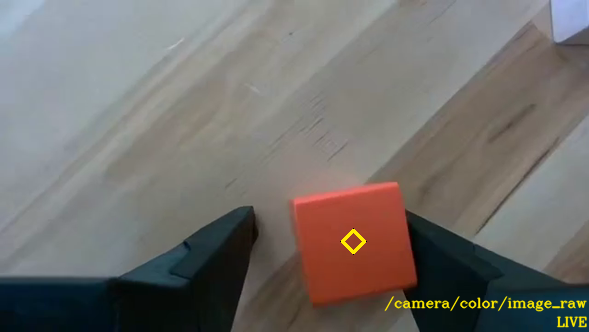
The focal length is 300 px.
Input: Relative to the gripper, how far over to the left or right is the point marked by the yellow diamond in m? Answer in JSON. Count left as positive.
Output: {"left_m": -0.005}
